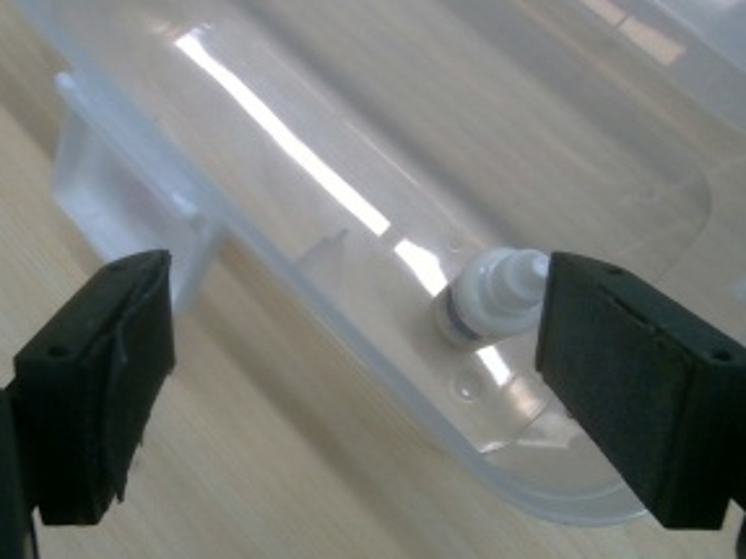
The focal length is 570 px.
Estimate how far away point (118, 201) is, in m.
0.198
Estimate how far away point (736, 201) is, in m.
0.247
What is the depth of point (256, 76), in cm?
27.3
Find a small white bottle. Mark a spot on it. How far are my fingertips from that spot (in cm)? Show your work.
Where the fingertips would meet: pixel (347, 290), depth: about 11.2 cm
Small white bottle: pixel (489, 302), depth: about 19.5 cm
Forward = object depth - fingertip depth = 19.5 - 11.2 = 8.3 cm
Right of the fingertips: about 5.6 cm
Down from the fingertips: about 1.1 cm
Distance = sqrt(forward^2 + right^2 + down^2) = sqrt(8.3^2 + 5.6^2 + 1.1^2) = 10.1 cm
